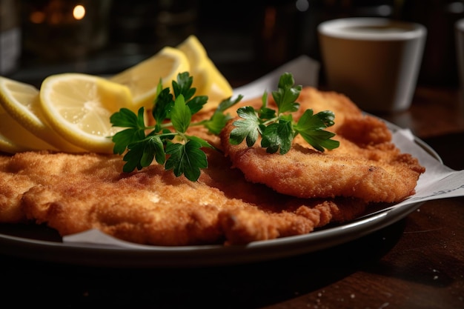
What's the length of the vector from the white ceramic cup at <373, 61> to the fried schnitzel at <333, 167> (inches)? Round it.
11 inches.
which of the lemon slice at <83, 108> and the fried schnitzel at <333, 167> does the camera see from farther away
The lemon slice.
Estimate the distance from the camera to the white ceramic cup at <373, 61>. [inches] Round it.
30 inches.
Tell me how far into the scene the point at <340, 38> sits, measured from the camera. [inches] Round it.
30 inches.
